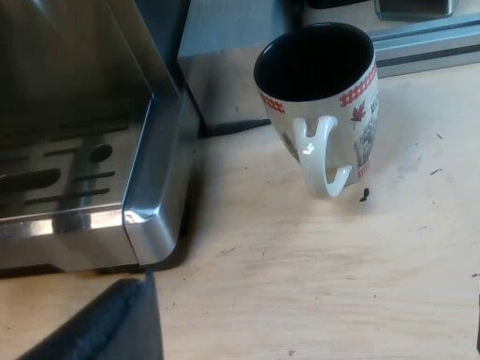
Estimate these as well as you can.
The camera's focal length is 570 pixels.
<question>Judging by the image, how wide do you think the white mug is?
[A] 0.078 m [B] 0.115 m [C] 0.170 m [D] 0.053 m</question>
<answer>A</answer>
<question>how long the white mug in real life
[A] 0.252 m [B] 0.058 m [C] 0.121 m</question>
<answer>C</answer>
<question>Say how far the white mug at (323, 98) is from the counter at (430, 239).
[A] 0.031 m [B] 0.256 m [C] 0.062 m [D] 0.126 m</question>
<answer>D</answer>
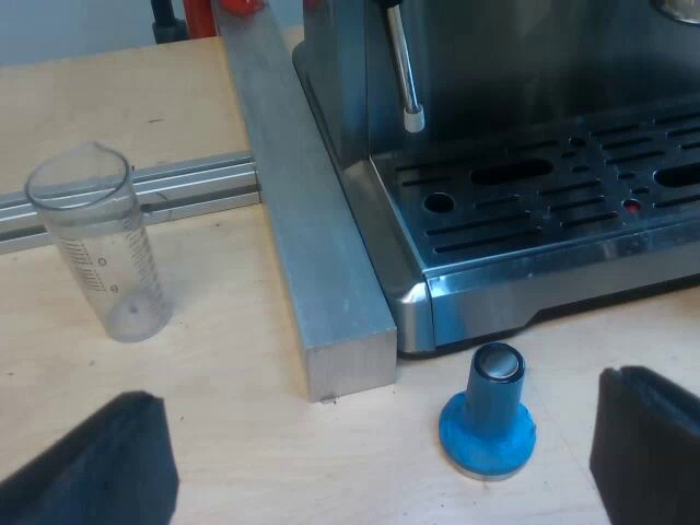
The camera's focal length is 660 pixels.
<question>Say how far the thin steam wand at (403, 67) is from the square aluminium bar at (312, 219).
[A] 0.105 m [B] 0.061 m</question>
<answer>A</answer>
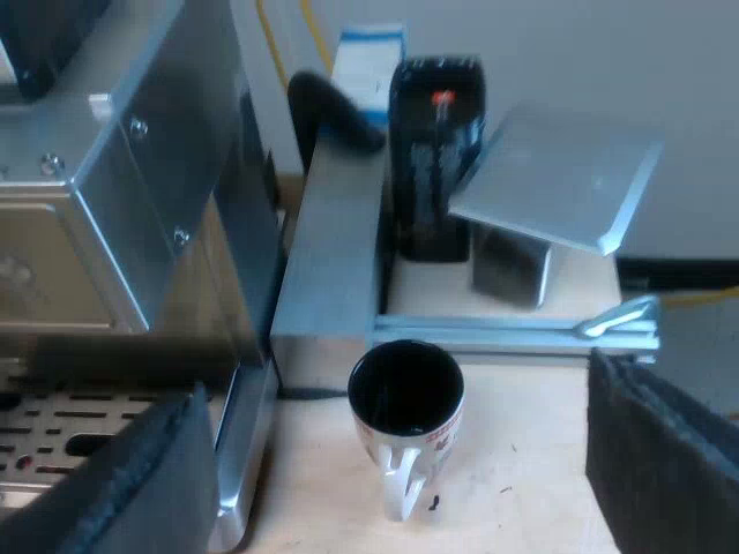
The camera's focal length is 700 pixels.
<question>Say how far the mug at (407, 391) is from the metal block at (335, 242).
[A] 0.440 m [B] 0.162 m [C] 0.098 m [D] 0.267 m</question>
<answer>B</answer>
